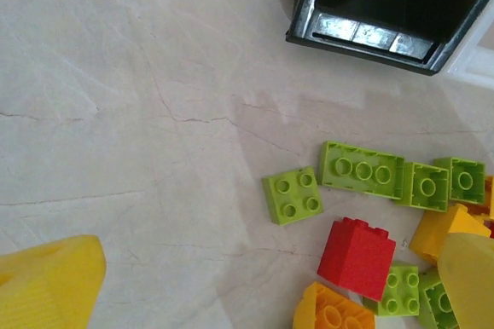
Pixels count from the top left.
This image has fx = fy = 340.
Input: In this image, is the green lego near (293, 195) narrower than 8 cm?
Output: Yes
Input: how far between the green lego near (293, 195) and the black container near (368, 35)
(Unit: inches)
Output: About 4.7 in.
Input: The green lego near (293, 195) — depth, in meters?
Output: It's roughly 0.217 m from the lens.
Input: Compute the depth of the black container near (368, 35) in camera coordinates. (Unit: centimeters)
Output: The camera is 23.0 cm from the black container near (368, 35).
